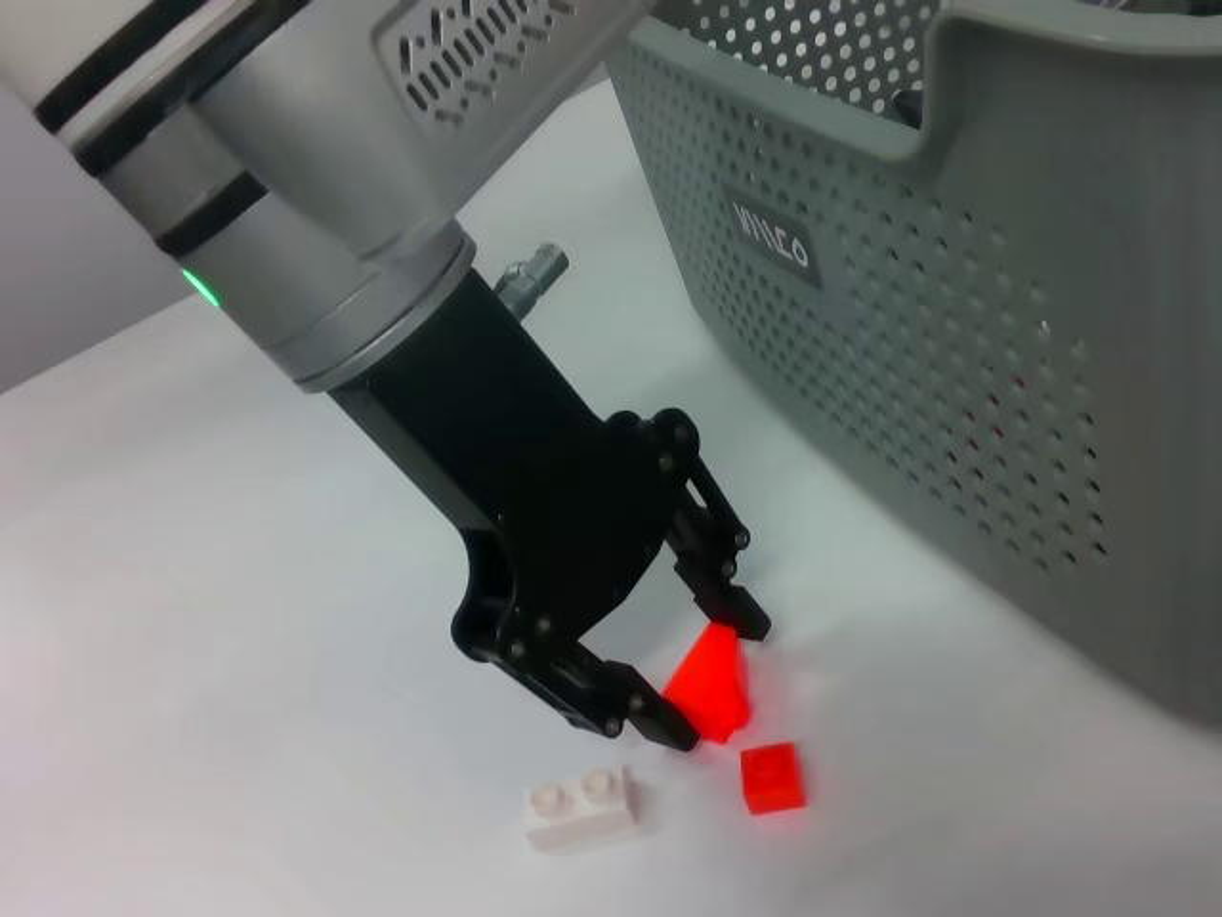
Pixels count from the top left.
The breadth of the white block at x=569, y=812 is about 2 cm.
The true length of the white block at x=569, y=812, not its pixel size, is 3 cm.
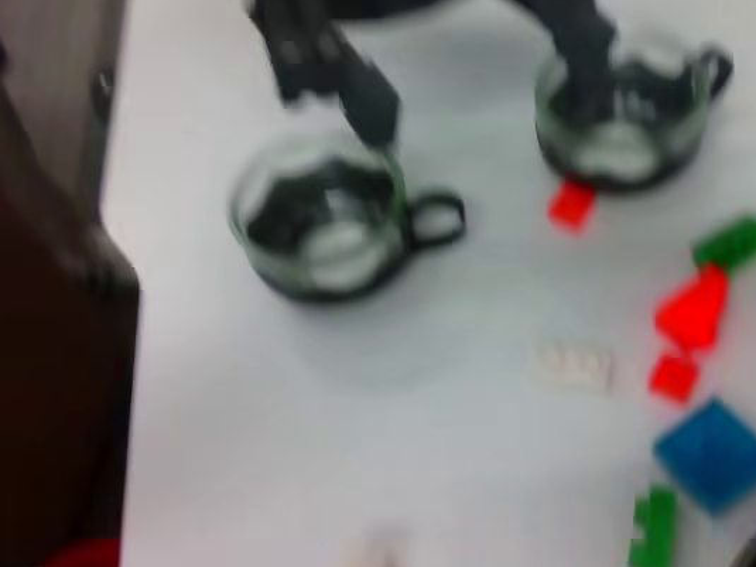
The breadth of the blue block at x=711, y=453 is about 3 cm.
